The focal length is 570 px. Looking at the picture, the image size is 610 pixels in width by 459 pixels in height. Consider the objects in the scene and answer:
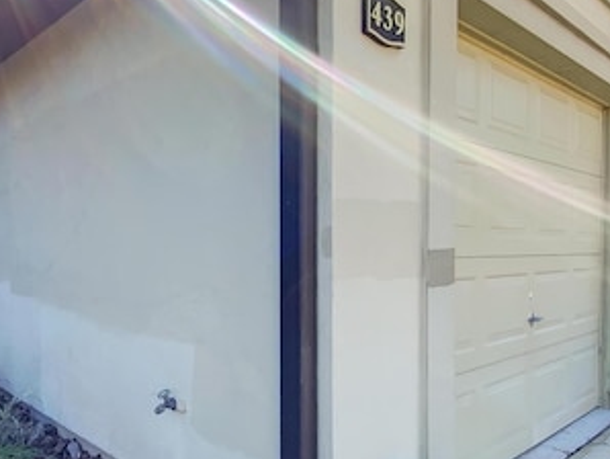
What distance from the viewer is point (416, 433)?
2.38 metres

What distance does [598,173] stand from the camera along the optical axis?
4697 mm

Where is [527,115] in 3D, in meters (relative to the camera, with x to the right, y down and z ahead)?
(1.39, -0.70, 3.68)

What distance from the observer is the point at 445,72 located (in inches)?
100

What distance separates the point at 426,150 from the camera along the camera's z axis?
2.42 meters

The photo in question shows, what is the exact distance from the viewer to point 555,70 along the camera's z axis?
386 cm

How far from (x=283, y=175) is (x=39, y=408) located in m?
3.05

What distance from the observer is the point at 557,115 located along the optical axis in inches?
160

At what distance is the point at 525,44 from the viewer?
3.38 metres

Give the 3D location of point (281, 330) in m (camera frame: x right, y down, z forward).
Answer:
(-0.09, 0.39, 2.13)

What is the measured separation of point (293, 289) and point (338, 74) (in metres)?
0.79

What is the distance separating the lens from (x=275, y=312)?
225 centimetres

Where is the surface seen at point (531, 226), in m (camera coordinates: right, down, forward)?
(1.44, -0.01, 3.70)

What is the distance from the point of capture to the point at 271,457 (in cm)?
225
